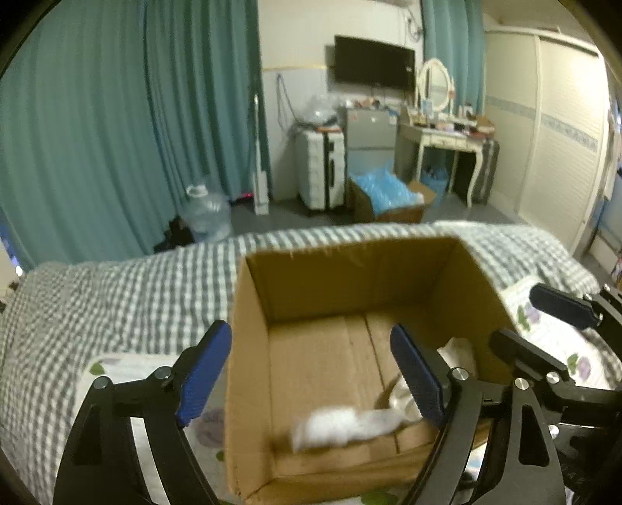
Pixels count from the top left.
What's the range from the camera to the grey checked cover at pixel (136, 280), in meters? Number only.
0.33
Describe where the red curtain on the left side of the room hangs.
The curtain on the left is teal rather than red, and it hangs along the left side behind the bed.
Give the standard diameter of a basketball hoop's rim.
18 inches (about 46 cm)
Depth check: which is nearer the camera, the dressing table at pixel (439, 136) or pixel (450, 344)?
pixel (450, 344)
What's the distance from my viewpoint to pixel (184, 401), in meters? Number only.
0.06
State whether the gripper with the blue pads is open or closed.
The gripper is open, with its two padded jaws spread apart.
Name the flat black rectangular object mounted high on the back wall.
A television
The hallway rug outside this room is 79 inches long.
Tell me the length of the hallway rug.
79 inches
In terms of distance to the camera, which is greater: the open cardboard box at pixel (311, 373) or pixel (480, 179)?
pixel (480, 179)
